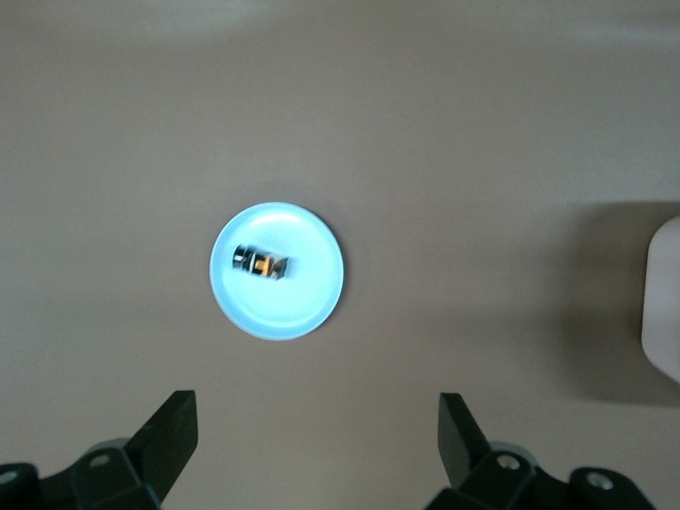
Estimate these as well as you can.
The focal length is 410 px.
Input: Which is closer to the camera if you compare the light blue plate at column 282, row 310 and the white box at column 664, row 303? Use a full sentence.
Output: Of the light blue plate at column 282, row 310 and the white box at column 664, row 303, the camera is closer to the white box.
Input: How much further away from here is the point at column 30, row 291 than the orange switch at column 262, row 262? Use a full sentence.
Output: The extra depth of the point at column 30, row 291 over the orange switch at column 262, row 262 is 90 mm.
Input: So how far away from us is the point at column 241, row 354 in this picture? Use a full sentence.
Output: The point at column 241, row 354 appears at a camera distance of 590 mm.
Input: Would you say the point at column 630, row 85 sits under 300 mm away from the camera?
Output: no
